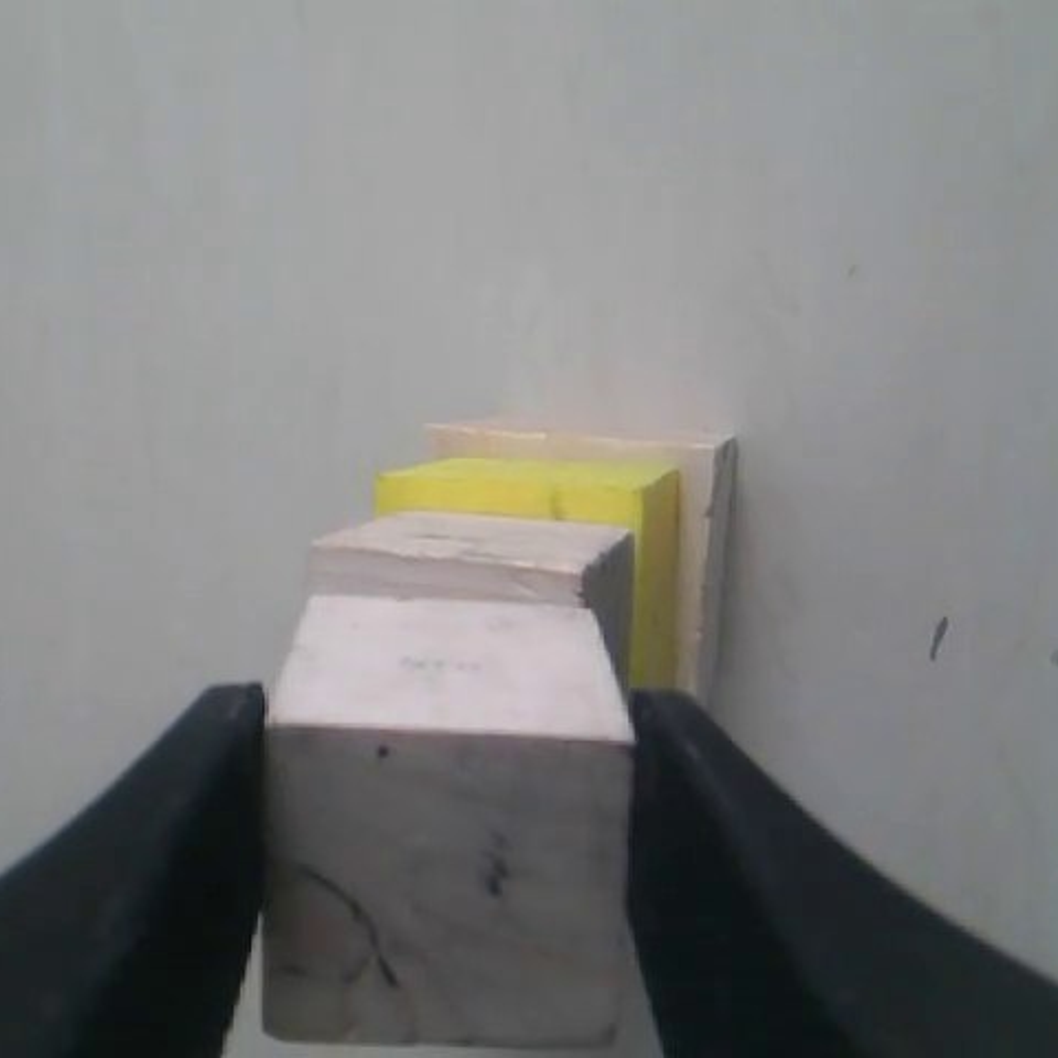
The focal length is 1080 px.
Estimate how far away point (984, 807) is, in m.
0.332
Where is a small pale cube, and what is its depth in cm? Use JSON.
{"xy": [452, 737], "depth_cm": 10.5}
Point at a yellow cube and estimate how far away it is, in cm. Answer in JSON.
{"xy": [613, 494], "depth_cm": 22.1}
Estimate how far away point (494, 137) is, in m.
0.362
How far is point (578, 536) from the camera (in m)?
0.207
